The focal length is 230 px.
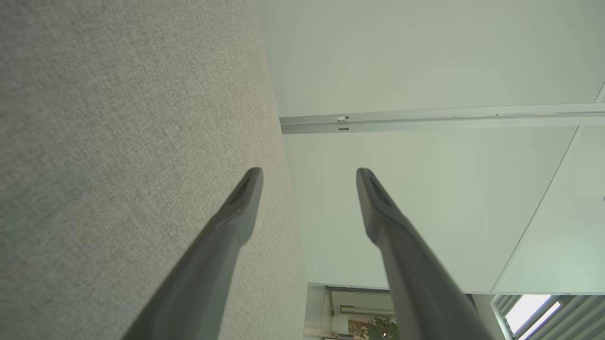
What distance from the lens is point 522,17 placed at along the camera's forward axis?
477mm

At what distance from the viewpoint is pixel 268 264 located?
33.9 centimetres

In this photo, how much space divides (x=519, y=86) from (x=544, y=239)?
564mm

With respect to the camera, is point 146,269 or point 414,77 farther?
point 414,77

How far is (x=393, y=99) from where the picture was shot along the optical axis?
24.52 inches

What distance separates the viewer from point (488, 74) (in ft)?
1.826

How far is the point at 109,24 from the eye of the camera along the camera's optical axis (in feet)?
0.389

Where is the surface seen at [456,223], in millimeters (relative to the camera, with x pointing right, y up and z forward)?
(529, -208, 776)

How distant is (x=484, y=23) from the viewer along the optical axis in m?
0.501

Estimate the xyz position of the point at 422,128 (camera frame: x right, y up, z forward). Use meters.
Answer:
(0.342, 0.096, 0.653)

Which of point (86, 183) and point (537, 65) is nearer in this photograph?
point (86, 183)

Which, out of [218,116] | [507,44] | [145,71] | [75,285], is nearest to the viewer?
[75,285]

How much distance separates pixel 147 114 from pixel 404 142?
0.670m

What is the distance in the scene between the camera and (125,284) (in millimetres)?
126

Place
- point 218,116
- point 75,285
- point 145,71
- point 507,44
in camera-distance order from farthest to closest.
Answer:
1. point 507,44
2. point 218,116
3. point 145,71
4. point 75,285

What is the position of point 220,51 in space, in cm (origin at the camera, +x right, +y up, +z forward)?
(-8.2, 11.3, 23.2)

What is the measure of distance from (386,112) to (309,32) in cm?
29.5

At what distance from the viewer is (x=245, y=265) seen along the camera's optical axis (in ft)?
0.877

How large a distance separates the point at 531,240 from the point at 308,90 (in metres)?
0.908

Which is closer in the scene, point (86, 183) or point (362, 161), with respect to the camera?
point (86, 183)

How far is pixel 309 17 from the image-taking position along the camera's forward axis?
1.836 feet

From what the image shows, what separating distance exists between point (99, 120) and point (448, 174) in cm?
81.1

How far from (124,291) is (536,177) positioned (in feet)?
3.156
